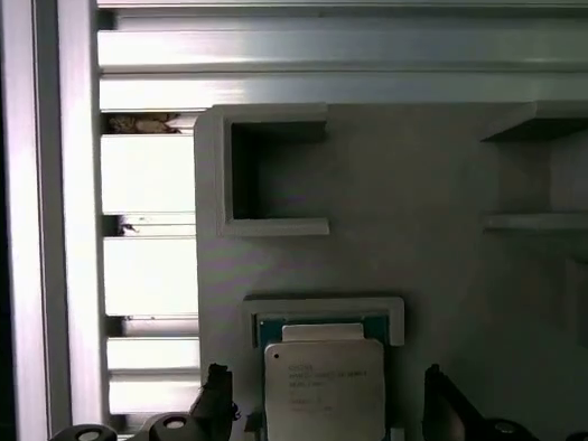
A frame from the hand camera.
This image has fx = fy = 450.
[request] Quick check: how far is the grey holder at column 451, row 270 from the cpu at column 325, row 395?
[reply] about 7 centimetres
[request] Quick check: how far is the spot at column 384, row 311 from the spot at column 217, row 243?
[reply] about 7 centimetres
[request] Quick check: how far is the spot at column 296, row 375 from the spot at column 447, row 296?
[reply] about 6 centimetres
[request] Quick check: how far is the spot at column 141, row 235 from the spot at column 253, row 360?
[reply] about 7 centimetres
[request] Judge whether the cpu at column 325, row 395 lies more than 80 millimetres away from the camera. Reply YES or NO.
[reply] YES
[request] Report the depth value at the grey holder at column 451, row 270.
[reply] about 17 centimetres
